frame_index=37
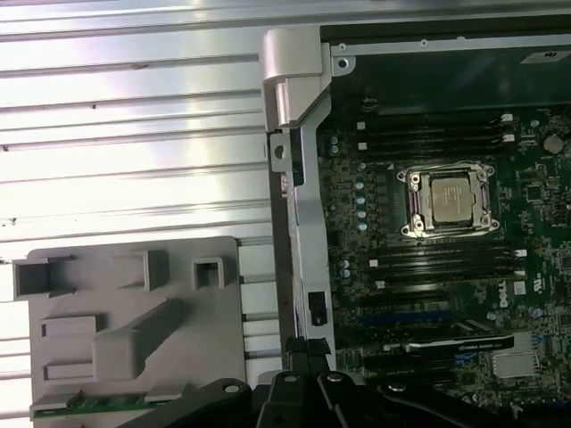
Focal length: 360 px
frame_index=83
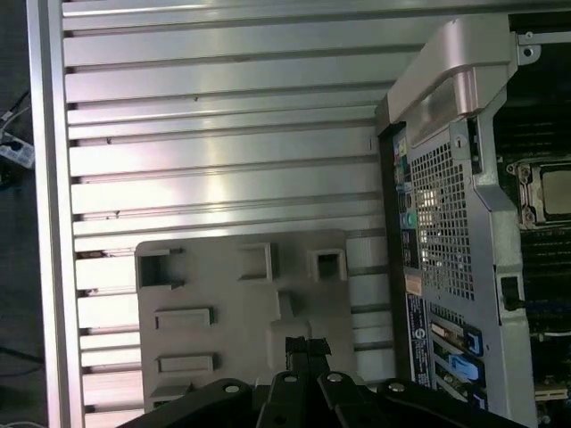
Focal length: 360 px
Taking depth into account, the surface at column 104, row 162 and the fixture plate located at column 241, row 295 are 20.1cm apart.
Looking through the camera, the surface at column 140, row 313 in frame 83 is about 35.8cm away.
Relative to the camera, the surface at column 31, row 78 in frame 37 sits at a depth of 37.6cm.
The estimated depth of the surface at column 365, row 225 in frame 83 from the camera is 37.4cm.
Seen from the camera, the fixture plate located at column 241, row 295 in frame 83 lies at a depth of 36.1cm.
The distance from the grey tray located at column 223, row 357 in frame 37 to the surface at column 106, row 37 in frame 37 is 36.3cm.
